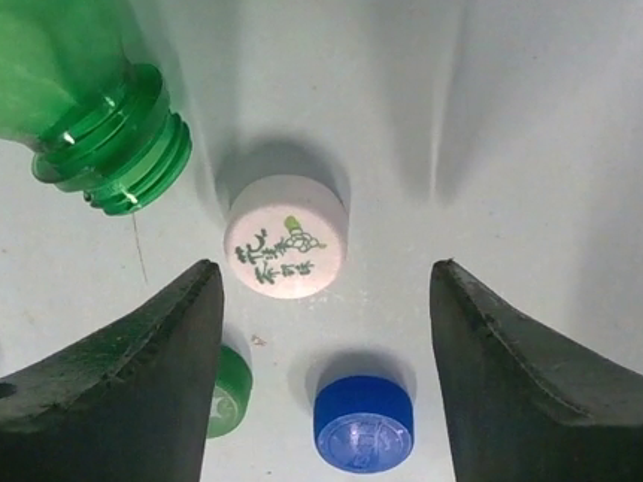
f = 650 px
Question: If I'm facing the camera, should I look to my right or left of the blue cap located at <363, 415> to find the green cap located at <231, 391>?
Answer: right

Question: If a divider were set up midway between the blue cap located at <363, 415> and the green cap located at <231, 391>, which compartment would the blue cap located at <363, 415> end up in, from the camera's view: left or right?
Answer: right

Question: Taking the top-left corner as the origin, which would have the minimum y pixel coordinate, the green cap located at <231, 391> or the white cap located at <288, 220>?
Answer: the white cap

